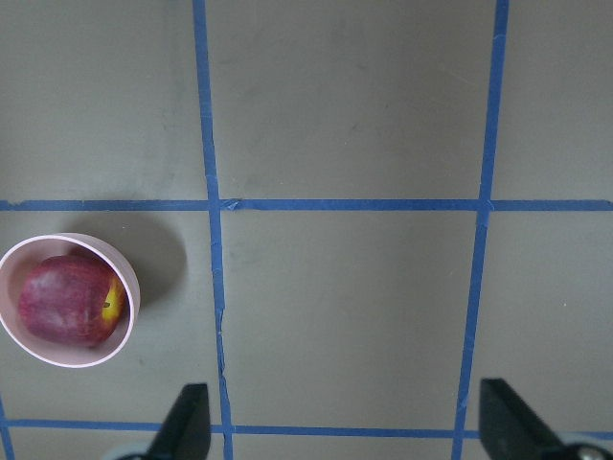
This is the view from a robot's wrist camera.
> Before grasping the bowl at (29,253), what lateral and vertical alignment move is needed? Roughly is fine.
10 in to the left, 1 in up
> Please say distance from gripper finger tip until the apple. Roughly is fine.
11 in
> What's the distance to the bowl from the camera position? Roughly is fine.
15 in
